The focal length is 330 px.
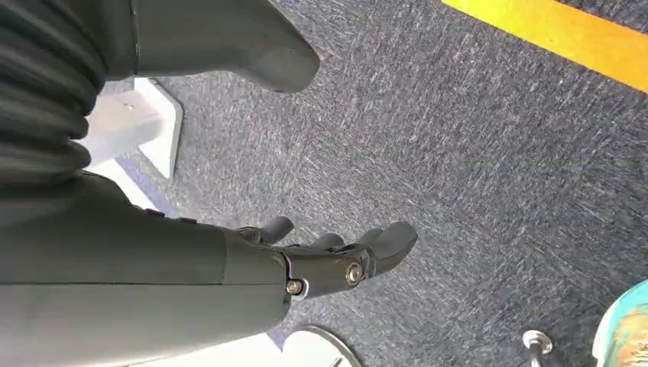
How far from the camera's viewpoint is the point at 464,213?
0.568m

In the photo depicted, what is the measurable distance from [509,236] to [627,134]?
0.683 feet

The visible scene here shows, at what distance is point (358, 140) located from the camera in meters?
0.646

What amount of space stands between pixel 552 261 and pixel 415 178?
249 millimetres

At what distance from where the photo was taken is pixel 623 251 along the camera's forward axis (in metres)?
0.456

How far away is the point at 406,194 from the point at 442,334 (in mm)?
303

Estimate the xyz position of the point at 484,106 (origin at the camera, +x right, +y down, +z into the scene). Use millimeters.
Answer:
(243, -121, 501)

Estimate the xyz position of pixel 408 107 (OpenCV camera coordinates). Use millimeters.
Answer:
(144, -135, 570)

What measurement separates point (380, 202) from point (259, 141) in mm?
337

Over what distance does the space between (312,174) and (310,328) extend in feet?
1.393

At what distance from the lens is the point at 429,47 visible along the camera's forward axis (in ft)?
1.707

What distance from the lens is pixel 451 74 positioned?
0.514m

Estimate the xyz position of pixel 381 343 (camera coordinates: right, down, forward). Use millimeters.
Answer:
(133, 369, 770)

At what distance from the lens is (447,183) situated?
571mm

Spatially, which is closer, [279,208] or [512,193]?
[512,193]

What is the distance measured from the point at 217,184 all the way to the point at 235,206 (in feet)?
0.281

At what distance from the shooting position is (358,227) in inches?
27.98

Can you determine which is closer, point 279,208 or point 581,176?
point 581,176

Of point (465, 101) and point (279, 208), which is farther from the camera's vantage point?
point (279, 208)

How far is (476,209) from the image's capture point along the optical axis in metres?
0.555

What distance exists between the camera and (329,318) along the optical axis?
842 mm
